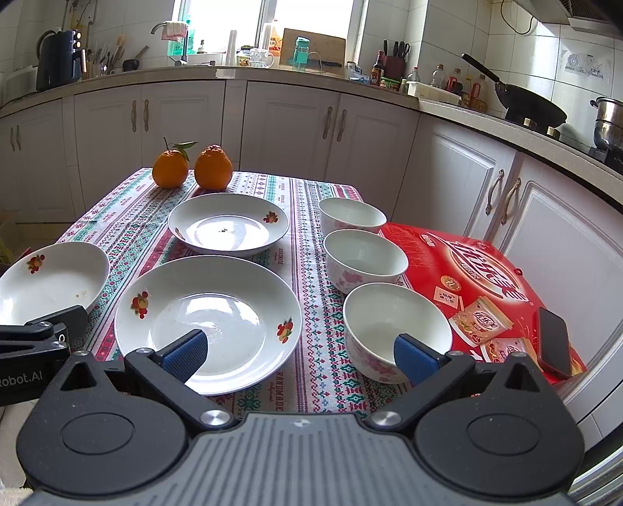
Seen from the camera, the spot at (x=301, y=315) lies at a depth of 11in.
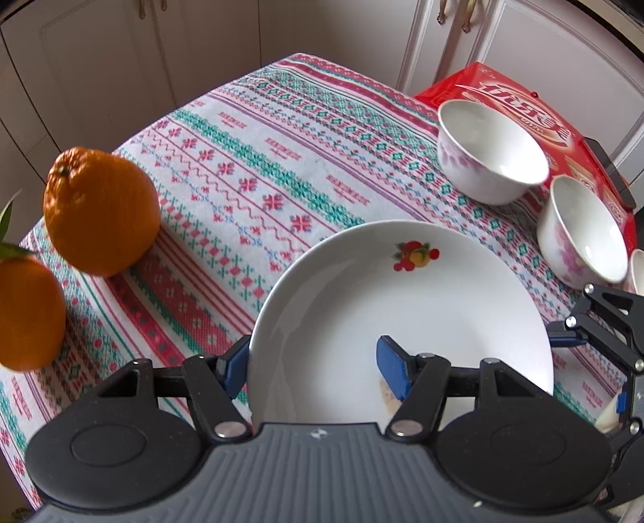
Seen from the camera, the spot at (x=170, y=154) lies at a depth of 9in.
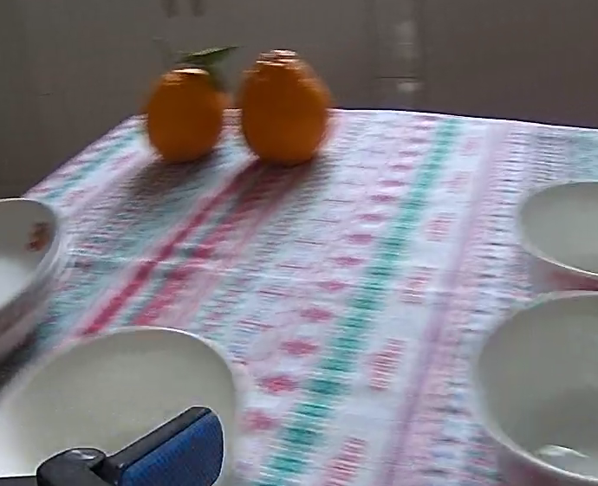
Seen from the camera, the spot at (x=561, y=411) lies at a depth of 10in.
